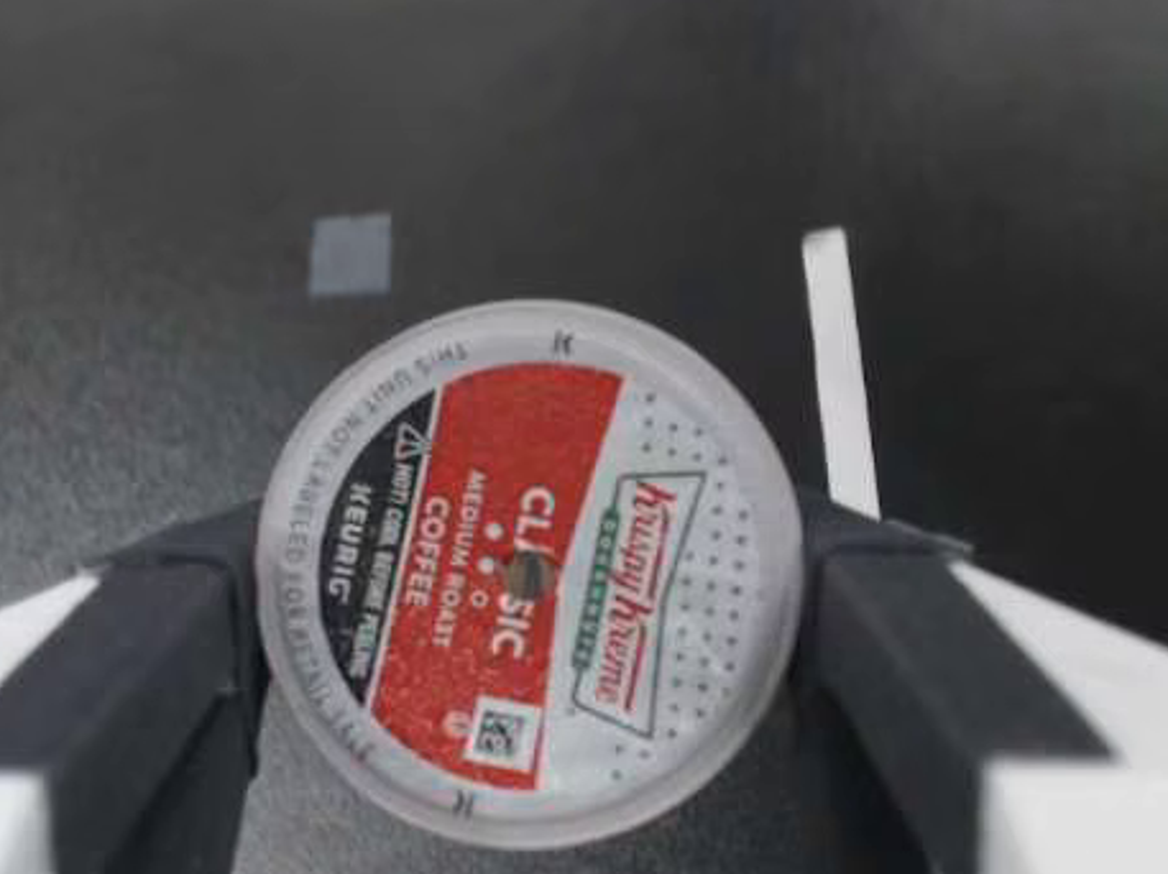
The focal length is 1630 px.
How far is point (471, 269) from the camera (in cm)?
35.5
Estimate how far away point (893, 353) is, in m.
0.327
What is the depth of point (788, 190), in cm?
35.0
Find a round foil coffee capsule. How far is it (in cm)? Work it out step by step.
Position in the image: (532, 530)
Opposite edges: (529, 302), (529, 847)
Size in pixels = 847 - 302 = 545 px
Real size ≈ 3.7 cm
Distance from the camera = focal length · real size / size in pixels = 1630 · 3.7 / 545 = 11.1 cm
